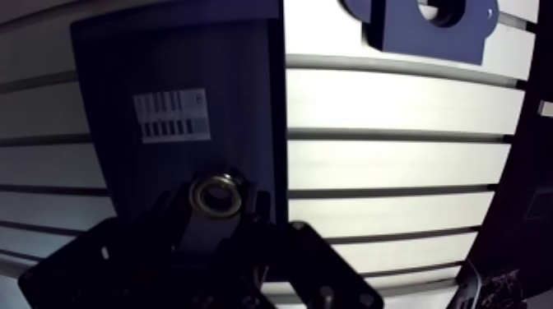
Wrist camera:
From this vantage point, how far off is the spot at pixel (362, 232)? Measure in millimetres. Around 261 millimetres.
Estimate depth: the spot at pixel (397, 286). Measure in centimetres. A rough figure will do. I'd estimate 30 centimetres.
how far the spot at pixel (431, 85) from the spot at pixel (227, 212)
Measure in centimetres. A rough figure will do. About 16 centimetres apart.
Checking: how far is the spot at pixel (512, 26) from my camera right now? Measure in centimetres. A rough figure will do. Estimated at 18 centimetres.
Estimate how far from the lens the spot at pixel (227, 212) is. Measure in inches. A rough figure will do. 7 inches from the camera.
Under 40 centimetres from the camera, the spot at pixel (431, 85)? Yes.
